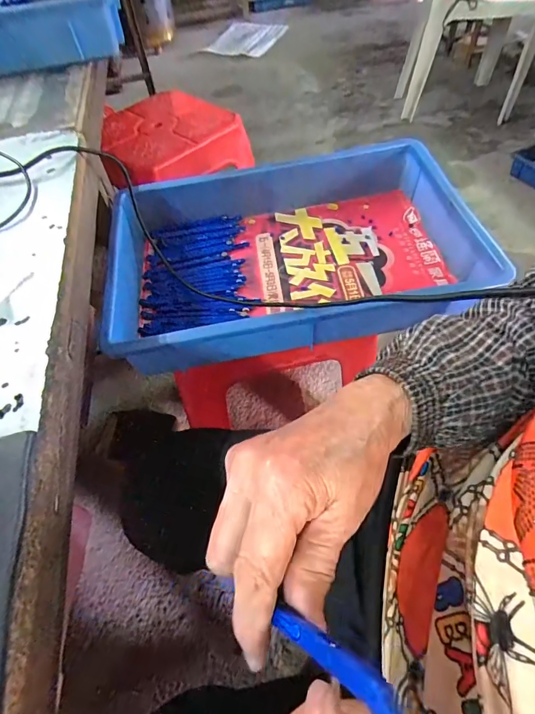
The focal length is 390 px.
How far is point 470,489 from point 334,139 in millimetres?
2043

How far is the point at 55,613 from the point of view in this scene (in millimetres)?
217

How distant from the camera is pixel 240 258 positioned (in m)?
0.56

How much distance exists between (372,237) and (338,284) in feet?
0.37

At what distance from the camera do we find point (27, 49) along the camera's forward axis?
0.63 m

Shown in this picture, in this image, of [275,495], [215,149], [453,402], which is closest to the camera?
[275,495]

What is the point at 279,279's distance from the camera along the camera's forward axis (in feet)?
1.73

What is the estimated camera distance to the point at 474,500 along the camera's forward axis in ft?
0.77

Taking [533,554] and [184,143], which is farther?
[184,143]

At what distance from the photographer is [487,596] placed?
0.18 metres

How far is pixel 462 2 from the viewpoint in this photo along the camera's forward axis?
1.42m

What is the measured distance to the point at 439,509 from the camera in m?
0.26

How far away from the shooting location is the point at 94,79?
2.139ft

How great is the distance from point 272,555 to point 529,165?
67.48 inches

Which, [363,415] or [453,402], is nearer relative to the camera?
[363,415]

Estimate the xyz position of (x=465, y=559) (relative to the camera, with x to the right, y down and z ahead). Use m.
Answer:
(0.110, 0.112, 0.216)

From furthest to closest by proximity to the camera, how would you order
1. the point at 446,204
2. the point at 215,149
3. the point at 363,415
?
1. the point at 215,149
2. the point at 446,204
3. the point at 363,415

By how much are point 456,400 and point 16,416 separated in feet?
0.88

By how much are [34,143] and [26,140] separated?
0.02 metres

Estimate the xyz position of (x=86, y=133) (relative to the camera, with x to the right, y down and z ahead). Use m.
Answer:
(-0.242, -0.299, 0.523)

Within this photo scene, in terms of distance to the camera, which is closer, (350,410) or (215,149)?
(350,410)

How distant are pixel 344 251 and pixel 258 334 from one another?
0.749ft

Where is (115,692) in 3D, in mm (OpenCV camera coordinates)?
(-259, 573, 669)
